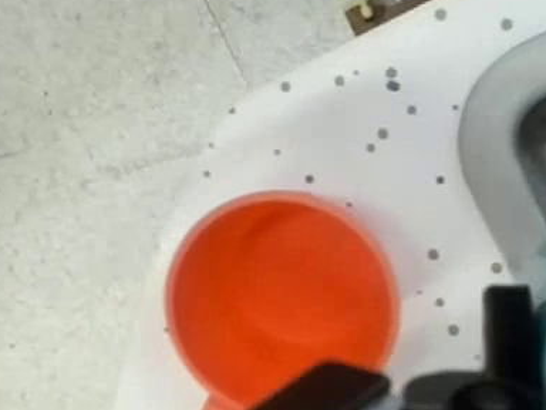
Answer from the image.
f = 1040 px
Along the camera's viewing axis, the counter near 397,155 is 284 mm out.
In the real scene, the counter near 397,155 and the surface at 9,2 are separated by 637 mm, point to point.
From where the picture was taken, the surface at 30,108 is about 865 mm away.
In this image, the surface at 9,2 is behind the surface at 236,319 by roughly 573 mm.
